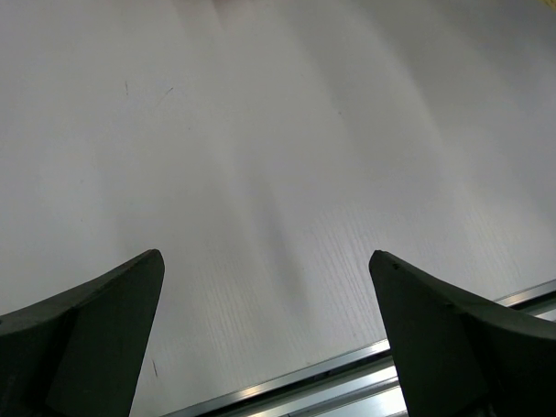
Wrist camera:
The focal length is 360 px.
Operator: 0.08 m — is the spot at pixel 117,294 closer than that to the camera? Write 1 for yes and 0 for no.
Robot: 0
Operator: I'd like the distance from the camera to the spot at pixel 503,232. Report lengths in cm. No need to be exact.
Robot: It's 33 cm away.
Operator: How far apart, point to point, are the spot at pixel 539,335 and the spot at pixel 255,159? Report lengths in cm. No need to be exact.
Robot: Around 30 cm.
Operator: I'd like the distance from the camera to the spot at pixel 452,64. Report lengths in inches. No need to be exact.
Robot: 14 in, roughly.
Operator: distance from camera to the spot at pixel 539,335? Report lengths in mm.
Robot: That's 64 mm.
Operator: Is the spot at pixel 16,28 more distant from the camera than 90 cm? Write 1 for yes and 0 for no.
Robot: 0
